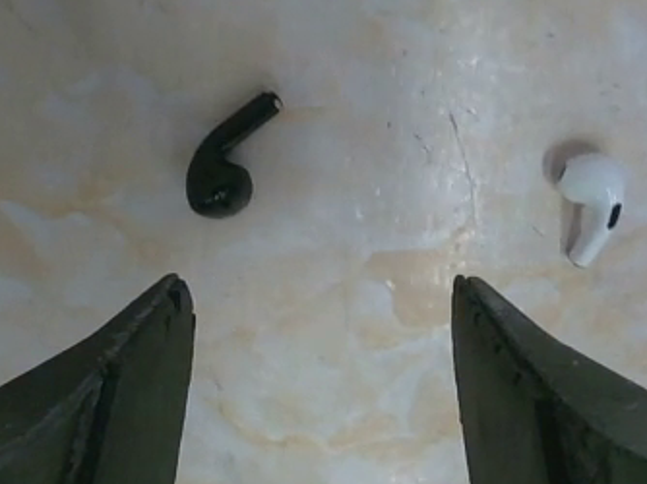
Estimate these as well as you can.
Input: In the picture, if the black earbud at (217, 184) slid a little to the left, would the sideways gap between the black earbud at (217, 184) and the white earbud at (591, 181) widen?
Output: yes
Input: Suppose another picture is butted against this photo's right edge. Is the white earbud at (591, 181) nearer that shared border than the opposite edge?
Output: yes
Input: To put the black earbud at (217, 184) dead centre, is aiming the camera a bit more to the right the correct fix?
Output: no
